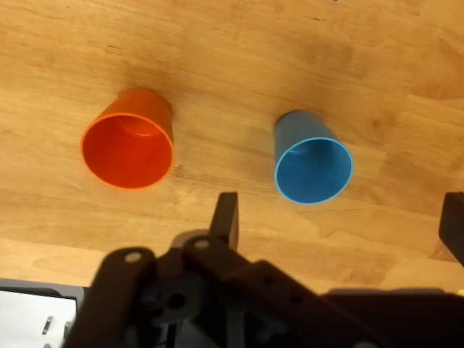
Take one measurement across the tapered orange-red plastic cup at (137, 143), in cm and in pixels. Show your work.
Actual size ~ 7.9 cm
Endpoints: (104, 110), (166, 173)
Apparent size = sqrt((166 - 104)**2 + (173 - 110)**2) = 88 px
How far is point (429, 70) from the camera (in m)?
0.413
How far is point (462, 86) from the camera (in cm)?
42.9
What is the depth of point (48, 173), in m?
0.424
